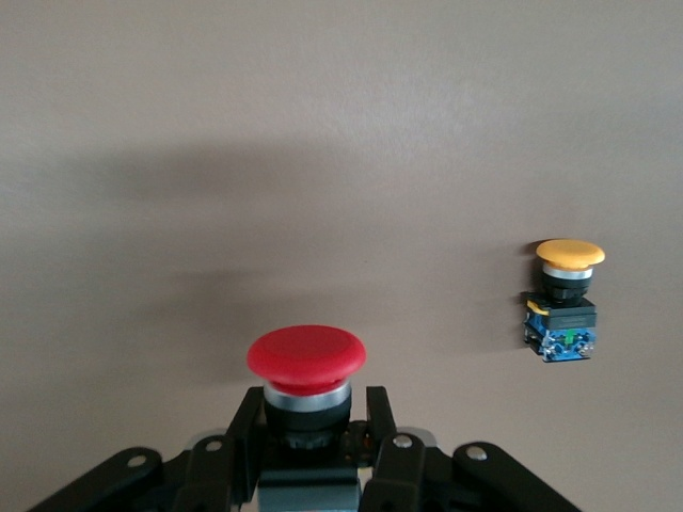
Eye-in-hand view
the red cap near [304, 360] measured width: 3.7 centimetres
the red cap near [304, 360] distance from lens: 12.8 centimetres
